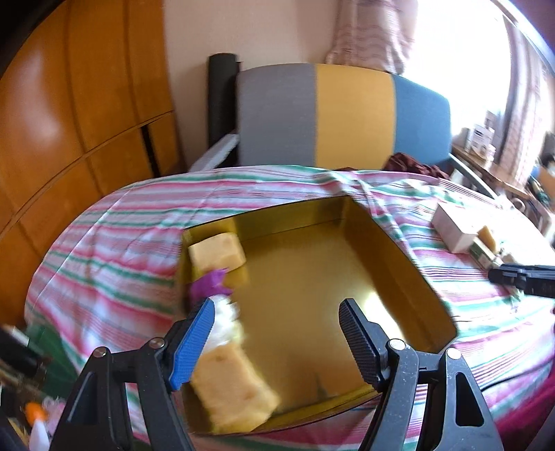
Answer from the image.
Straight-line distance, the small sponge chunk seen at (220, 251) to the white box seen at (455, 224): 405 mm.
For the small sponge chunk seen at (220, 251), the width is 71 mm.
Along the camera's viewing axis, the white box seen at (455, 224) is 286 mm out.
